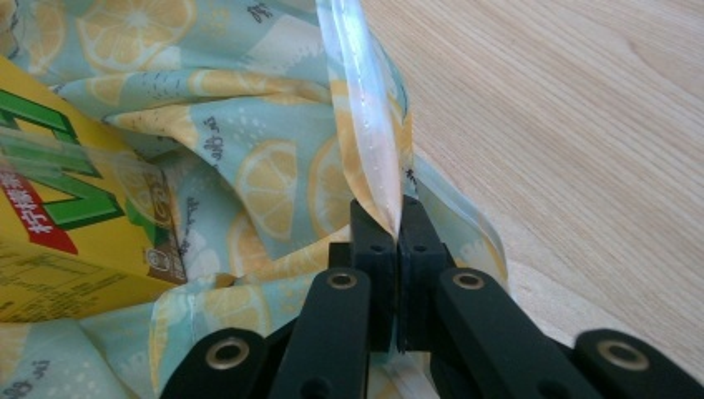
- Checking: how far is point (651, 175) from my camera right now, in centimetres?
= 12.8
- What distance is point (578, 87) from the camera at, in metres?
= 0.148
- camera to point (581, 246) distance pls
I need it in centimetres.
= 12.3
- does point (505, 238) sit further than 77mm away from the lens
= yes
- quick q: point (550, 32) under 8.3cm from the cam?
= no
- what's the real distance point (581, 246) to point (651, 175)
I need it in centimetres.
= 3.8
